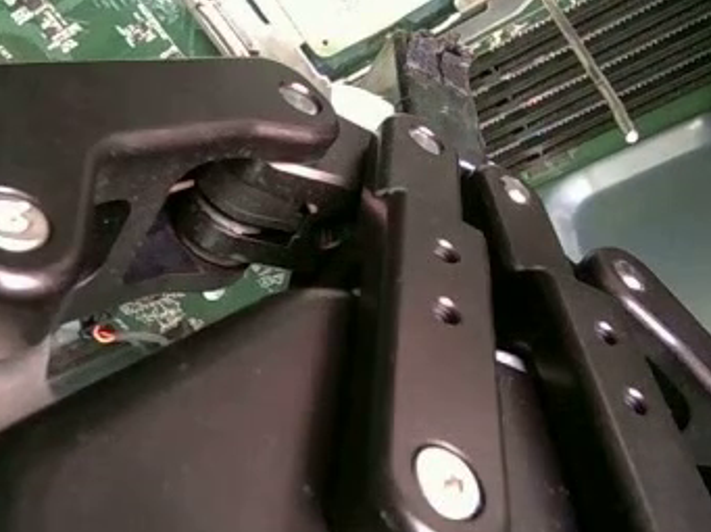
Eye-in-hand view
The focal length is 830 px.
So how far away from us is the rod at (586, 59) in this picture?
The depth is 21.9 centimeters.
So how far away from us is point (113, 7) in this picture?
The depth is 22.3 centimeters.
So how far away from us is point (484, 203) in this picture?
The depth is 12.7 centimeters.
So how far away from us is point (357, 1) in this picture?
The depth is 21.0 centimeters.
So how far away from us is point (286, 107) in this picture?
The depth is 11.4 centimeters.
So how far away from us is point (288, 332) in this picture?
The depth is 8.6 centimeters.
